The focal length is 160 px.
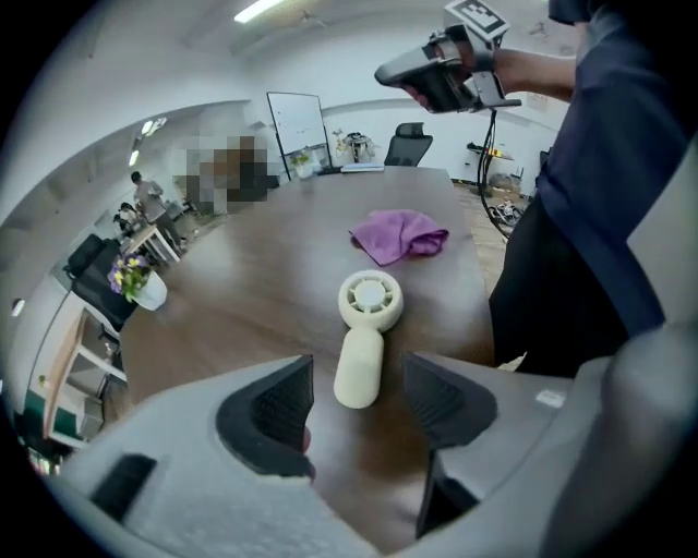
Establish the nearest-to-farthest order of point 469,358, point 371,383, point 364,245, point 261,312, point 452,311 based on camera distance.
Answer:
point 371,383 → point 469,358 → point 452,311 → point 261,312 → point 364,245

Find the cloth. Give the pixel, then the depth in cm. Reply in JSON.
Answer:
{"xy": [397, 233], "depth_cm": 27.7}

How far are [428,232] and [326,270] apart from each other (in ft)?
0.605

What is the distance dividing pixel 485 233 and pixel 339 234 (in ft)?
6.368

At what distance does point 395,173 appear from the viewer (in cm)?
65.9

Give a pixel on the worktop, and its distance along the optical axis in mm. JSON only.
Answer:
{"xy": [251, 294], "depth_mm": 255}

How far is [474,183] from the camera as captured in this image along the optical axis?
7.916 ft

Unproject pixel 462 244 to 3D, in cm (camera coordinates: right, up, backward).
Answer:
(20.7, 5.9, -28.0)

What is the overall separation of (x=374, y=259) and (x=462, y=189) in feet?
10.655

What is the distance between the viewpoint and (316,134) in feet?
7.588

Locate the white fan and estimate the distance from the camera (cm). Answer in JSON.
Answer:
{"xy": [368, 304], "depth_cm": 16.9}

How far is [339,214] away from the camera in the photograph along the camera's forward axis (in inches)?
16.54

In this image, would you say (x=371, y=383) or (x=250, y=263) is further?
(x=250, y=263)

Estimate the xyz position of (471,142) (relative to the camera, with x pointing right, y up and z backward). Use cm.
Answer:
(195.6, 223.3, -194.2)

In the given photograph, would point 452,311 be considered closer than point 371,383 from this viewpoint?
No

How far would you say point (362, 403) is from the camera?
0.116 meters

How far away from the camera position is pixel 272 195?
0.664 meters

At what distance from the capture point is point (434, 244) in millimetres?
269

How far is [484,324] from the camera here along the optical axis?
173mm

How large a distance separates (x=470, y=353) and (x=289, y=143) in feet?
9.311
